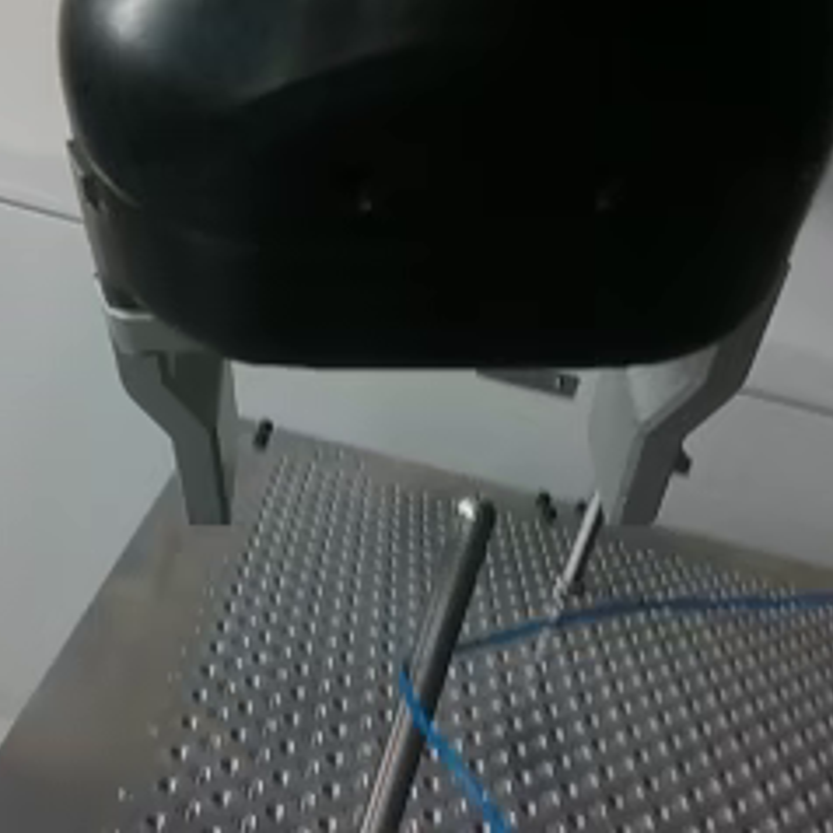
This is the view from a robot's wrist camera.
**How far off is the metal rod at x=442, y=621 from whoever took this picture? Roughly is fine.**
It's about 30 cm away.

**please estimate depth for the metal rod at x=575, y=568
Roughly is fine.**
Estimated at 63 cm.

